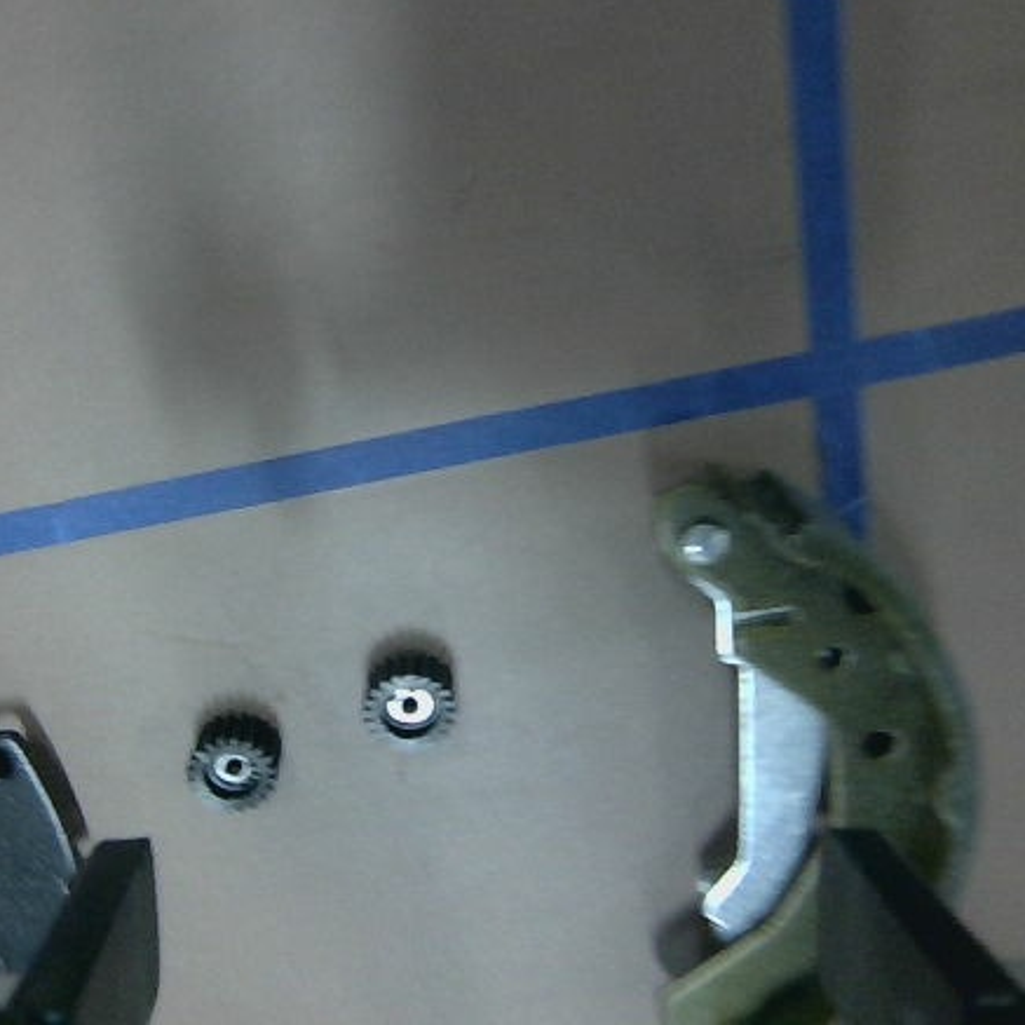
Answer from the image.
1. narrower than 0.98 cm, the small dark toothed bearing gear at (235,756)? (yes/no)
No.
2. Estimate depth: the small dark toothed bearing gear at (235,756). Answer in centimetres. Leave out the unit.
25.0
